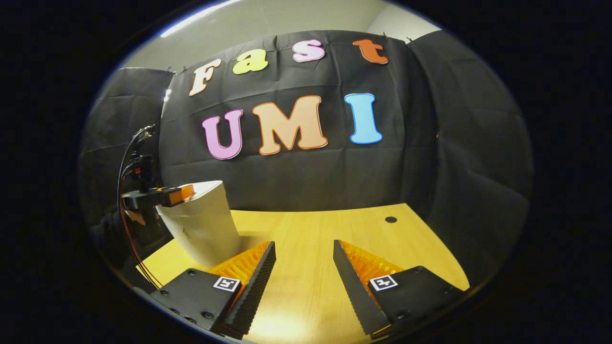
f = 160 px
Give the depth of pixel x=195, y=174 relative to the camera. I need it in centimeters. 92.1 centimeters.
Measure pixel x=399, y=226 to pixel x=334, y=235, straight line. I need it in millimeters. 314 millimeters.
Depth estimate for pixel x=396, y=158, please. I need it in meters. 0.748 meters.
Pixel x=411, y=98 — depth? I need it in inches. 24.5 inches.
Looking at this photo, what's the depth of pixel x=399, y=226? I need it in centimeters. 60.7 centimeters.
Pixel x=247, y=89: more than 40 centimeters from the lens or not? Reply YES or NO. YES.
